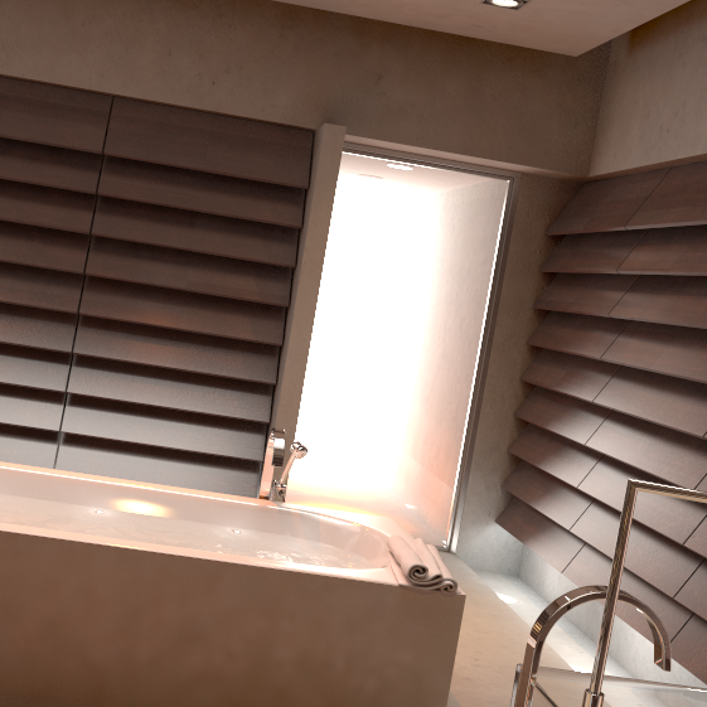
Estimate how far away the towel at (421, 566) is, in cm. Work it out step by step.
Endpoints: (388, 538), (454, 589)
True size: about 23.6 cm
Apparent size = sqrt((454 - 388)^2 + (589 - 538)^2) = 83 px
Focal length: about 1120 px
Depth = focal length * true size / apparent size = 1120 * 23.6 / 83 = 318.5 cm
